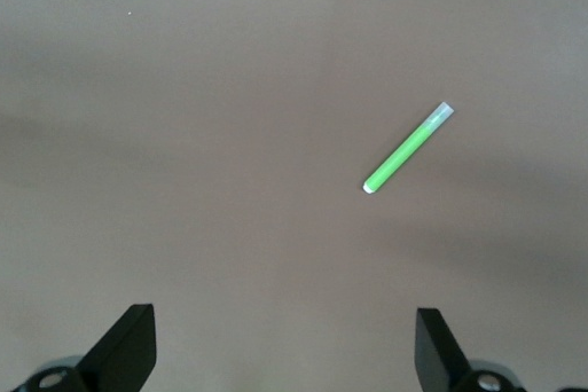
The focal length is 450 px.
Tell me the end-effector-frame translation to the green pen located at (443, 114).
147 millimeters to the right, 69 millimeters up and 321 millimeters forward

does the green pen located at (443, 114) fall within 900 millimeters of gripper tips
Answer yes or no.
Yes

